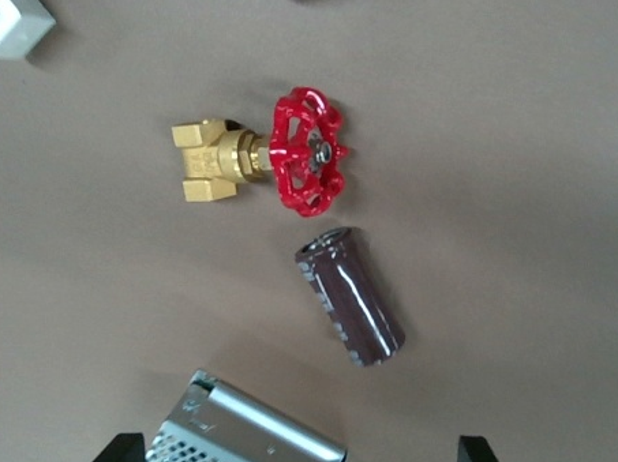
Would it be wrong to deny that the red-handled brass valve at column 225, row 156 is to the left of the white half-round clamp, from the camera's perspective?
No

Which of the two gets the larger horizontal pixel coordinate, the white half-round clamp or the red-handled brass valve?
The red-handled brass valve

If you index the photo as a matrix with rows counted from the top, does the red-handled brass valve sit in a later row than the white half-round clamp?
Yes

